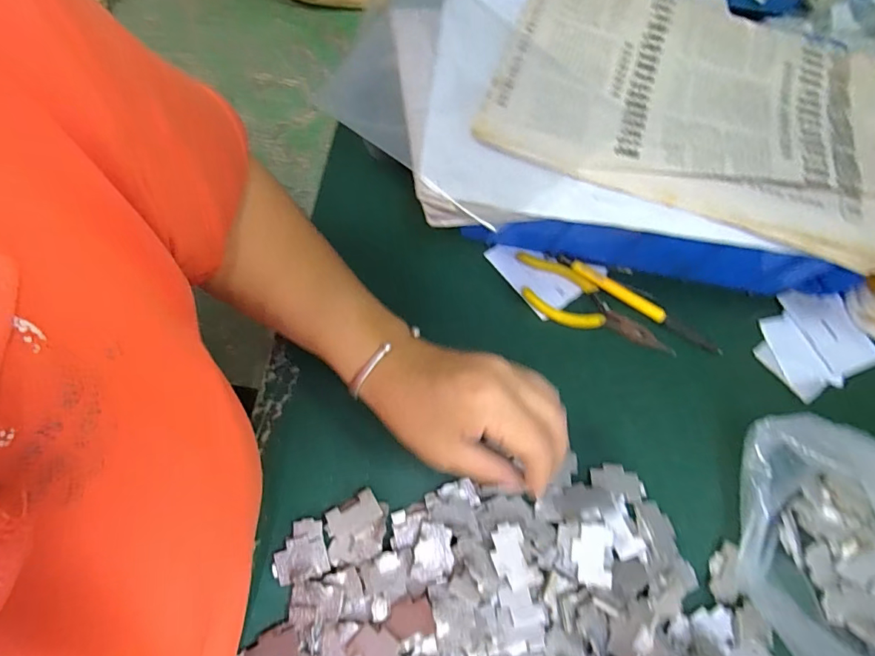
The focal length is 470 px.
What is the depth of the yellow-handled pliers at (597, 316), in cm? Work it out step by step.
Opposite edges: (516, 254), (672, 353)
Physical size across the view ≈ 14.8 cm
Size in the image = √((672 - 516)² + (353 - 254)²) = 185 px
Depth = focal length · physical size / size in the image = 470 · 14.8 / 185 = 37.6 cm
